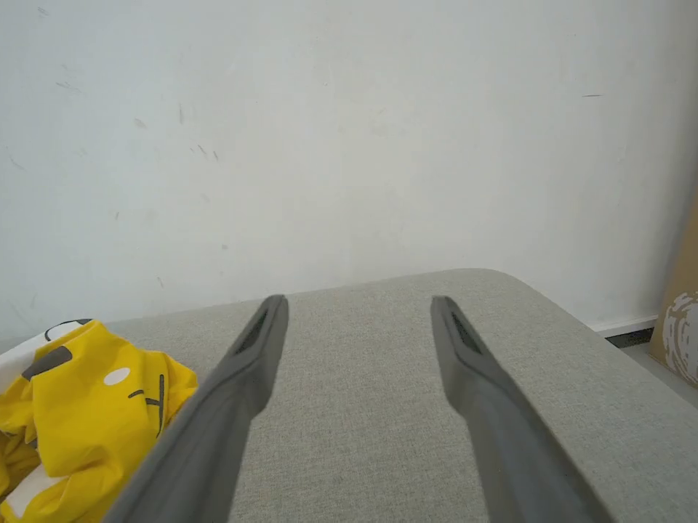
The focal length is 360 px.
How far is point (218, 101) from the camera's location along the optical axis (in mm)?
540

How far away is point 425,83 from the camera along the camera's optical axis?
1.846 ft

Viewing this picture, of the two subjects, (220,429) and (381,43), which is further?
(381,43)

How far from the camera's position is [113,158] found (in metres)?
0.56

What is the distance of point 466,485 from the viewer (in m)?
0.23

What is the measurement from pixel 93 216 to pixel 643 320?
1143mm

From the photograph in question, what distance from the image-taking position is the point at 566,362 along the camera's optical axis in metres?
0.33

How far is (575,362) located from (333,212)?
425mm

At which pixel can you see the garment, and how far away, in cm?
(65, 415), 22.6 cm

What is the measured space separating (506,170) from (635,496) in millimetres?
534

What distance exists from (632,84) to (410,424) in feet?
2.33

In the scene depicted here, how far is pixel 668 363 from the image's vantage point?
729mm

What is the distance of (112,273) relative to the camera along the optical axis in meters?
0.63

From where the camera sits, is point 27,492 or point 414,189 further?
point 414,189

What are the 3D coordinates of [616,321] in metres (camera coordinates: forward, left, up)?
(0.803, -0.619, -0.140)

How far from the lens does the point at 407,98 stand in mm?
569

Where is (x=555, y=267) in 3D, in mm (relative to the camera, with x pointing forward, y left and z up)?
(725, -424, -13)

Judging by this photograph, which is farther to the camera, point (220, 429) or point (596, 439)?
point (596, 439)
